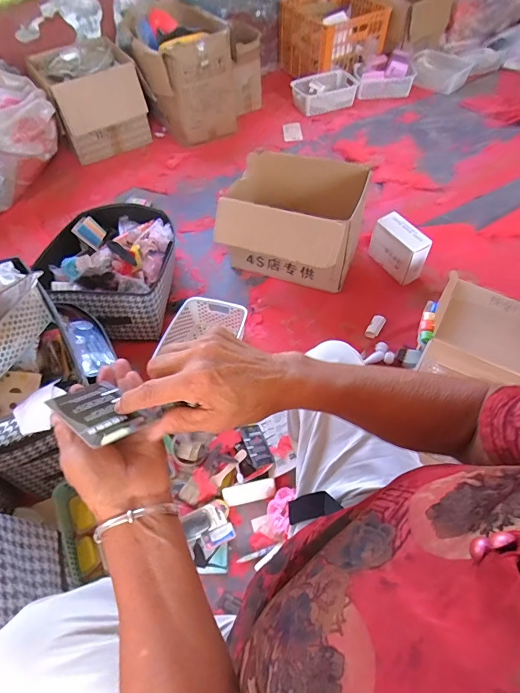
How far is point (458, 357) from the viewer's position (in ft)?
3.144

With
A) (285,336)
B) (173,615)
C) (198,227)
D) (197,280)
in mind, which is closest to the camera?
(173,615)

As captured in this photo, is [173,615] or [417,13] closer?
[173,615]

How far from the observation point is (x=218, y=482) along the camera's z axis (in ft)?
2.854

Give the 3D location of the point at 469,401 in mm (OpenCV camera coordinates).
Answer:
(179, 48, 335)

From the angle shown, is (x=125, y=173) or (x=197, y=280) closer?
(x=197, y=280)

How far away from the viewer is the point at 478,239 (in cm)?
137.3

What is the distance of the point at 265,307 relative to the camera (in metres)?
1.224

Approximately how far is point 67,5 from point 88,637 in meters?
2.175

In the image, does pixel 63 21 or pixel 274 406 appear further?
pixel 63 21

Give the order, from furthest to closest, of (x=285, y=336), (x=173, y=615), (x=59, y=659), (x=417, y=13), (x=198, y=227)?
(x=417, y=13)
(x=198, y=227)
(x=285, y=336)
(x=59, y=659)
(x=173, y=615)

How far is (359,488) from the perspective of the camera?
1.554 feet

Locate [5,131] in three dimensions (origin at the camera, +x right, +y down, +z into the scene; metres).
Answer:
(-0.904, -0.757, 1.380)

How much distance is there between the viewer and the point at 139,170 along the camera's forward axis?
1.726 m

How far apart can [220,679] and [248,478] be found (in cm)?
65.3

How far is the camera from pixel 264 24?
2055mm

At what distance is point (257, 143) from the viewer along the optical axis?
1.787 m

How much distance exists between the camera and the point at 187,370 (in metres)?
0.274

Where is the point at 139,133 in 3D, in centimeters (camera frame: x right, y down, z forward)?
(-54.2, -94.2, 175.4)

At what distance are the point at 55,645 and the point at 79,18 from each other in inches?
85.45

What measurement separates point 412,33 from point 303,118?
0.666m

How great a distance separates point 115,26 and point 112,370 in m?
2.003

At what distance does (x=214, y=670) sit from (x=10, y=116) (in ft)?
5.609
